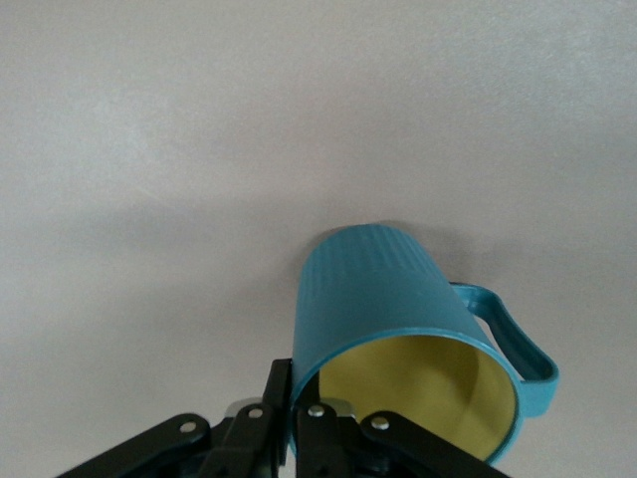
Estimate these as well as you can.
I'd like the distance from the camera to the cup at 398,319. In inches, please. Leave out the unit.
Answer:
4.7
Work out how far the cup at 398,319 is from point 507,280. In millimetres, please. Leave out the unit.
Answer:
123
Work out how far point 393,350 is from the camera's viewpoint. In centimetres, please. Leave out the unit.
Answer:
19.9
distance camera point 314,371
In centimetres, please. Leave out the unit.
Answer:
12.4
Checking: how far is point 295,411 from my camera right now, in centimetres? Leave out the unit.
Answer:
12.7
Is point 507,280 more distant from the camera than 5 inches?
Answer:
yes
